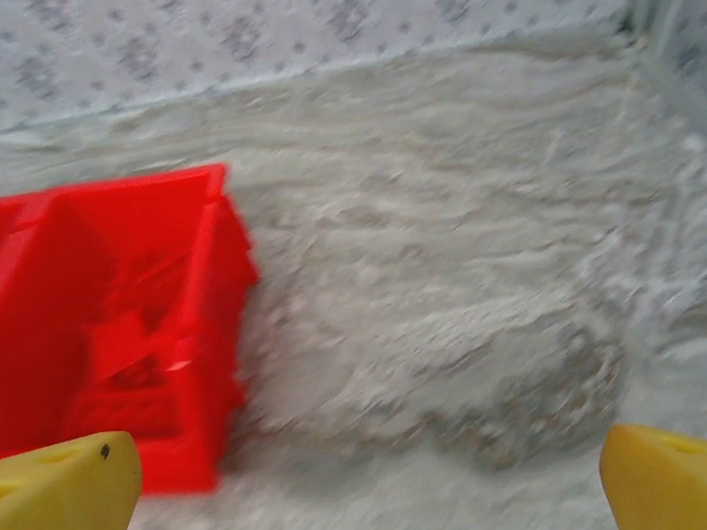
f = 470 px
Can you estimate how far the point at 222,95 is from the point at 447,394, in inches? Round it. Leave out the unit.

16

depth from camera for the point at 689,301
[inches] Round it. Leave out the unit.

10

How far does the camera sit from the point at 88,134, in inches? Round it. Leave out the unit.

20

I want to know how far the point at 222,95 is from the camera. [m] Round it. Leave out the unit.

0.50

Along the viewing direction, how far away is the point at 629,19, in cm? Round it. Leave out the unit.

50

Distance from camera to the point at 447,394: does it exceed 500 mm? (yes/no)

No.

